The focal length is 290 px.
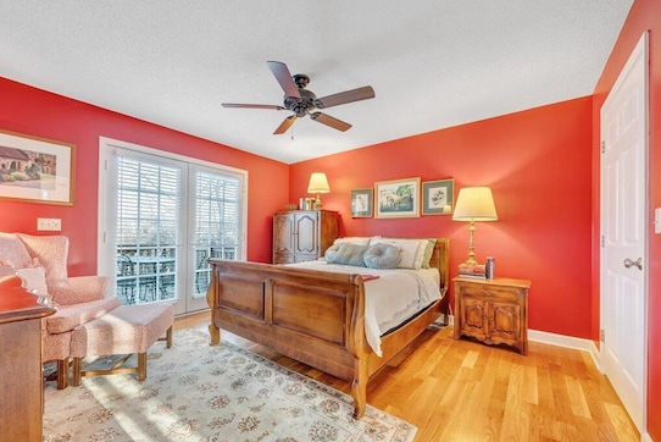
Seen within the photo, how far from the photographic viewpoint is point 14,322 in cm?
72

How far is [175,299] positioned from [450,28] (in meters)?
4.13

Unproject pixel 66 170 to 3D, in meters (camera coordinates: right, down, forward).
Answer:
(-2.76, -0.52, 2.91)

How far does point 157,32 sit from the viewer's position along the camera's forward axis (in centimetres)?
204

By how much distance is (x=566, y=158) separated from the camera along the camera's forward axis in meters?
3.09

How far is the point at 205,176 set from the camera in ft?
13.8

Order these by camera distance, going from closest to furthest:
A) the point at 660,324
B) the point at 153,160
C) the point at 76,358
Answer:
the point at 660,324 < the point at 76,358 < the point at 153,160

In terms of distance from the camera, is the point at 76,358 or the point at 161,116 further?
the point at 161,116

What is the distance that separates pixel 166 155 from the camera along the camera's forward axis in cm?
375

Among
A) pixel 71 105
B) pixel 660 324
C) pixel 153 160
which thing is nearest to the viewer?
pixel 660 324

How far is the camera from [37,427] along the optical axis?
2.46 ft

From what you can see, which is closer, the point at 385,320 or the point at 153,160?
the point at 385,320

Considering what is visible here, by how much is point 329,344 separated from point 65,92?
3.54 metres

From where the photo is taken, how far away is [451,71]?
102 inches

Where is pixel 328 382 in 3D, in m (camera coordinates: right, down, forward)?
(-0.02, 1.26, 2.18)

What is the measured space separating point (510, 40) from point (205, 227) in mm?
3983

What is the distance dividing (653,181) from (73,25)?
3600 millimetres

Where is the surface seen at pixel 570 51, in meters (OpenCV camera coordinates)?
(1.82, -1.28, 2.37)

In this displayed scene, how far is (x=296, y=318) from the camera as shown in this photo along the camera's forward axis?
7.27 feet

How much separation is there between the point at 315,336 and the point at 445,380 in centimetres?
111

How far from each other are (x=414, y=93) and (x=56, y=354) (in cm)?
367

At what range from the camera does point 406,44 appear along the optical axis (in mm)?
2216
